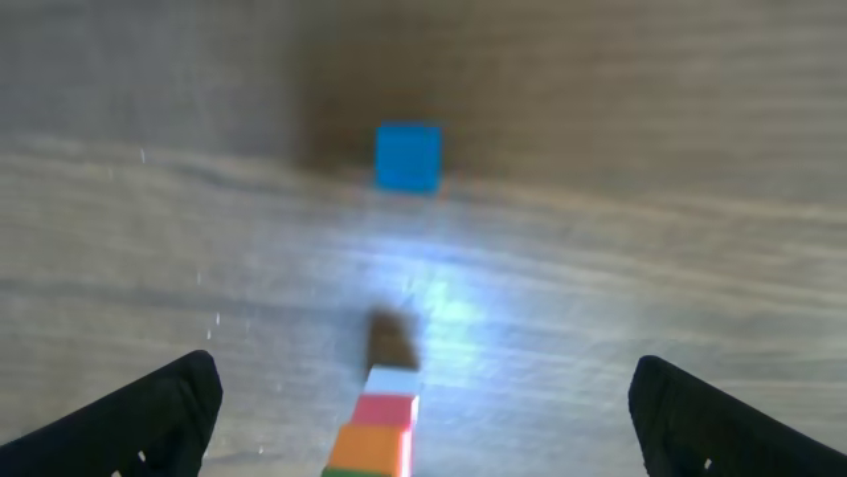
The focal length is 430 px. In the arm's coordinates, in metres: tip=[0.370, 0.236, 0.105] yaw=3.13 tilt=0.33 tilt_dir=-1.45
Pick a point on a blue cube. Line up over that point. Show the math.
Blue cube: pixel (406, 139)
Going straight down, the gripper lands at: (436, 264)
Error right in the picture ≈ -0.014 m
Error up in the picture ≈ 0.060 m
Picture right, in the arm's axes = (cos(yaw), sin(yaw)) = (cos(3.13), sin(3.13)) = (-1.000, 0.012)
Picture up, in the arm's axes = (-sin(yaw), cos(yaw)) = (-0.012, -1.000)
Move = error right × picture right + error up × picture up = -0.014 × (-1.000, 0.012) + 0.060 × (-0.012, -1.000) = (0.013, -0.060) m
New position = tip + move = (0.370, 0.236) + (0.013, -0.060) = (0.383, 0.176) m
Distance to move = √(0.013² + (-0.060)²) = 0.061 m
Lined up already (within 0.02 m)? 0.061 ≥ 0.02, so no
